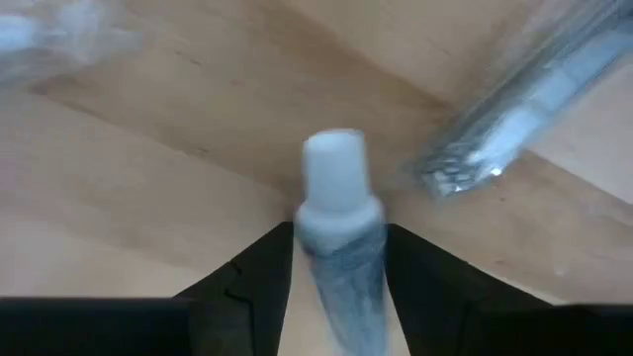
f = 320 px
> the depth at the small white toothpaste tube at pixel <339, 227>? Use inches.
3.9 inches
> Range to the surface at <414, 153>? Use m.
0.100 meters
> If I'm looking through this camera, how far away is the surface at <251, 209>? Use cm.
10.7 centimeters
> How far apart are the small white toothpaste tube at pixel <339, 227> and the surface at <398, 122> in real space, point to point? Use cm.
3.6 centimeters
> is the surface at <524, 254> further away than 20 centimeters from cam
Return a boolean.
false
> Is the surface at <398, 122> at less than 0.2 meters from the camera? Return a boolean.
true
